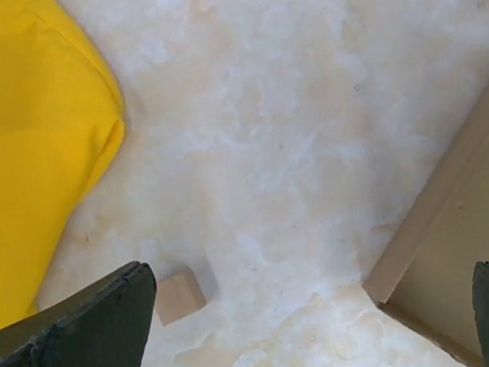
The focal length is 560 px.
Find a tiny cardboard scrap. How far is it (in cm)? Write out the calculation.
Position in the image: (179, 301)
Edge pixels: (167, 278), (187, 315)
Size in the image = √((187 − 167)² + (315 − 278)²) = 42 px
Physical size ≈ 2.5 cm
Depth = focal length × physical size ÷ size in the image = 560 × 2.5 ÷ 42 = 33.3 cm
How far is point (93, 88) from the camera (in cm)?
33.1
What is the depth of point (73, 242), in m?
0.355
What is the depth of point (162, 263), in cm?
35.6
